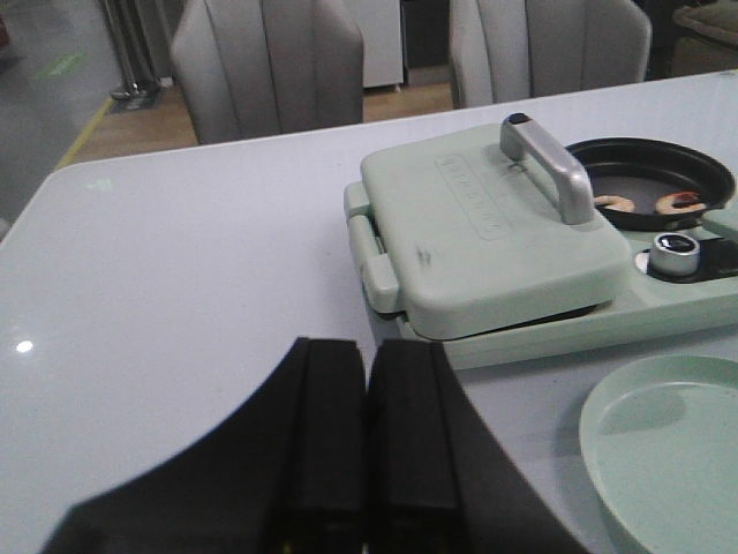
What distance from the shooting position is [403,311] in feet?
1.393

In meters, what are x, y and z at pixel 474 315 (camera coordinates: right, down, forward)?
(0.072, 0.044, 0.390)

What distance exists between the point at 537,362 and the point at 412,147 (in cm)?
24.3

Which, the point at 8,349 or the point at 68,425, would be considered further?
the point at 8,349

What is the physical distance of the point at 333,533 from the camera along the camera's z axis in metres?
0.071

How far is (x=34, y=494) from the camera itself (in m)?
0.394

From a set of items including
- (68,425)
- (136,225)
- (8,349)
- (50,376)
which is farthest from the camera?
(136,225)

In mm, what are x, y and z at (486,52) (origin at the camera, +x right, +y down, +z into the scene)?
(272, -466, 1334)

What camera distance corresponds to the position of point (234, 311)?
0.550 metres

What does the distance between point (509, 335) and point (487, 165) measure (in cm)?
17.6

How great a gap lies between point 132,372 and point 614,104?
808 mm

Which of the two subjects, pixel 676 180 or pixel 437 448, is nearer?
pixel 437 448

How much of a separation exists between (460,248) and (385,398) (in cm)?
34.0

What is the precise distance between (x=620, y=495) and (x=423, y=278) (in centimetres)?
18.3

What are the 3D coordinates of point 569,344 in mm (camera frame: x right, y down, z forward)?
(148, 69, 423)

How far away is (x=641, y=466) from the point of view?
36.7cm

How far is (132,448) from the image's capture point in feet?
1.382

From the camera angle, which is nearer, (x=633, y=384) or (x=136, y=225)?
(x=633, y=384)

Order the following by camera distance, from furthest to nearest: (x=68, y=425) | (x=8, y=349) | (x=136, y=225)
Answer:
(x=136, y=225) → (x=8, y=349) → (x=68, y=425)

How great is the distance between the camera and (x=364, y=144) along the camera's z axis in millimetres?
867

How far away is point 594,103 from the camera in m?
0.928

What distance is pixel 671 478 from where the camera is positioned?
35.9cm

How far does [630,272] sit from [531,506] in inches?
14.64
